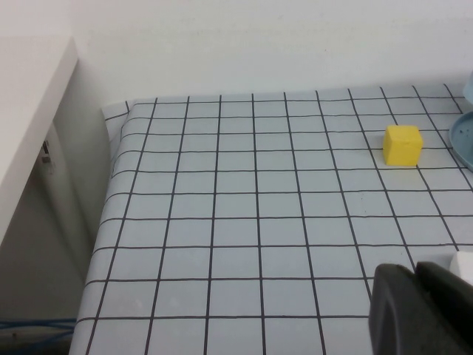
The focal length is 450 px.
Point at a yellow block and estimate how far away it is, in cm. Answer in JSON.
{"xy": [403, 142], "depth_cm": 58.2}
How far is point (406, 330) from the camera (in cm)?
8.3
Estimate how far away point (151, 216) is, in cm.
53.9
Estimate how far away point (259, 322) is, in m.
0.424
